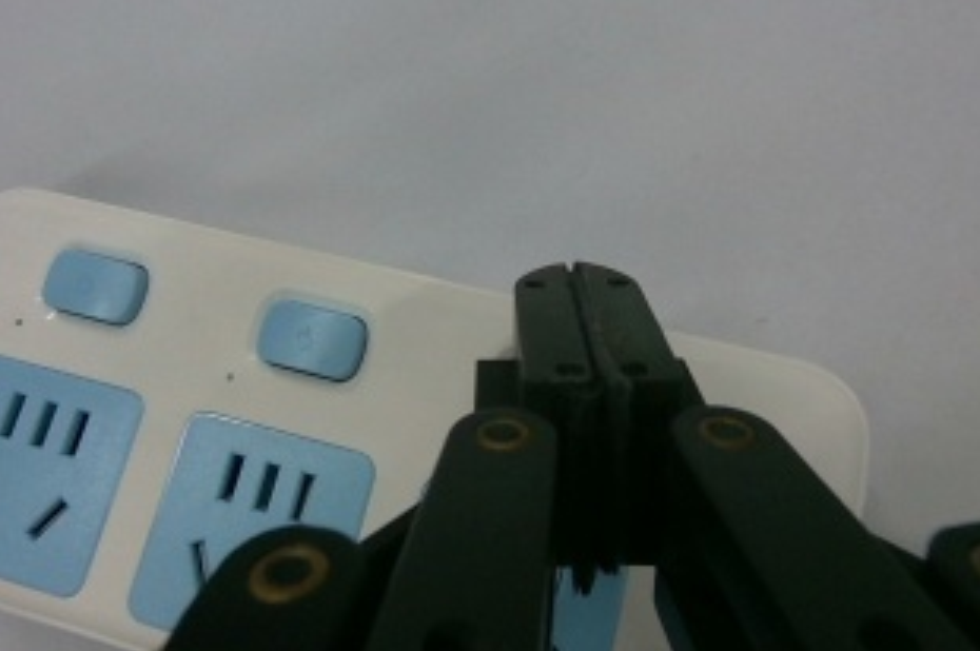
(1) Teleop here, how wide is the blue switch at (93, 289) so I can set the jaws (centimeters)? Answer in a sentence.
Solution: The true width of the blue switch at (93, 289) is 1.1 centimeters.
